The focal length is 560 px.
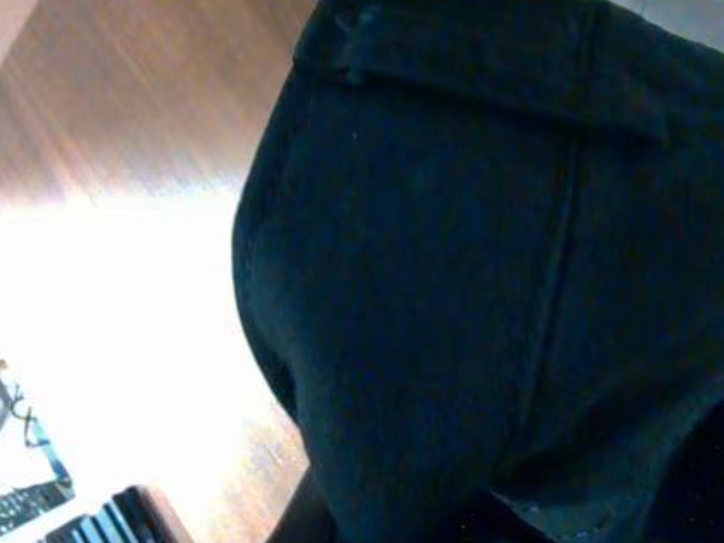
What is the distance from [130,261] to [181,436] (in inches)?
5.43

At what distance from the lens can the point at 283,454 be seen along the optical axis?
380mm

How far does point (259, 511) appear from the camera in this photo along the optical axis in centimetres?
39.2

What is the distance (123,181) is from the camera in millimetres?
431

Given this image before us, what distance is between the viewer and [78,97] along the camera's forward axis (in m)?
0.448

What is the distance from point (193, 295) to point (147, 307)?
48 millimetres

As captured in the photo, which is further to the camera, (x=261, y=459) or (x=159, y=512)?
(x=159, y=512)

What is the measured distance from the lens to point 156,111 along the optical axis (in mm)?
412

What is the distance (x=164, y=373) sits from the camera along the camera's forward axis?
42.4 centimetres

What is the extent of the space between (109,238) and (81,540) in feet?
0.773

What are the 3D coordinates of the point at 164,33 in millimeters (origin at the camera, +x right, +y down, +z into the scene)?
(-142, -172, 404)

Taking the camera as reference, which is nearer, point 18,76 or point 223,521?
point 223,521

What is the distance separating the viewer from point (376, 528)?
65 mm

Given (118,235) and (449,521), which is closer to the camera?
(449,521)

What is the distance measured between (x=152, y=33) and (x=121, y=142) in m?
0.084

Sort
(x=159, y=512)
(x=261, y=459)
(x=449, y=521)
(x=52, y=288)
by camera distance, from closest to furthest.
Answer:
(x=449, y=521), (x=261, y=459), (x=159, y=512), (x=52, y=288)

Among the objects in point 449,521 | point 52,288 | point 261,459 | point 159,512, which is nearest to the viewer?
point 449,521

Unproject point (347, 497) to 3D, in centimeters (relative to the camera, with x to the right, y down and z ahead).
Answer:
(-0.2, 2.7, 6.8)

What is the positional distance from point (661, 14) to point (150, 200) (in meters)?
0.346

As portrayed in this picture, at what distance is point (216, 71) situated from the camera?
0.386 m

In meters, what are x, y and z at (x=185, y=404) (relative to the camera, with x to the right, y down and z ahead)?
(-0.129, 0.097, 0.417)

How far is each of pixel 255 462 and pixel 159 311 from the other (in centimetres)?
13.3

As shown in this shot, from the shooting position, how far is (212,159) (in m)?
0.392
